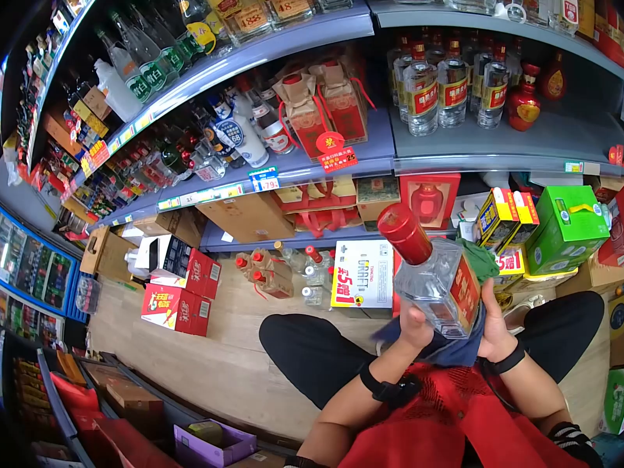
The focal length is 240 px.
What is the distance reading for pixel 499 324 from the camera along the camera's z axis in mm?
246

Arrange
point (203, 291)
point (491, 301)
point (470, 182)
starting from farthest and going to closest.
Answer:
point (203, 291) > point (470, 182) > point (491, 301)

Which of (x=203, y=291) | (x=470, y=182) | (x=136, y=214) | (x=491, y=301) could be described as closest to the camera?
(x=491, y=301)

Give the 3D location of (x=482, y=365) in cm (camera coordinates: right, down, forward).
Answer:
(27.7, 21.8, 27.9)

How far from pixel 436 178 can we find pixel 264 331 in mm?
594

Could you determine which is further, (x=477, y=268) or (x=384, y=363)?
(x=477, y=268)

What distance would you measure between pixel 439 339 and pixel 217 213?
0.758 metres

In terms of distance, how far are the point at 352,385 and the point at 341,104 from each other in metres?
0.549

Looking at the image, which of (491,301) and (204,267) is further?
(204,267)

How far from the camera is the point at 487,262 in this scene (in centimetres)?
52.0

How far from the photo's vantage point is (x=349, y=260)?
0.708 metres

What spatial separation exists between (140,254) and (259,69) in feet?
3.217

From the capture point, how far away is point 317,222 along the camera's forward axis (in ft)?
2.872

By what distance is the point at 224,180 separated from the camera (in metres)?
0.723

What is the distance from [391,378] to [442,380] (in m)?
0.110

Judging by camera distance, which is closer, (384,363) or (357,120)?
(384,363)

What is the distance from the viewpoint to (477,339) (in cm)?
26.2

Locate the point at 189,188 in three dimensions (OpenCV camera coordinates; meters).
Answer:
(-0.438, -0.160, 0.771)

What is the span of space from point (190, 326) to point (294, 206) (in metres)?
0.770

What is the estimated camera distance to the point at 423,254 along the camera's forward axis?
190 millimetres

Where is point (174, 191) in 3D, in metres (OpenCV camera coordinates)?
(-0.528, -0.161, 0.810)

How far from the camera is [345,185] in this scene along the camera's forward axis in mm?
733

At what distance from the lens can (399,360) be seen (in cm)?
29.4
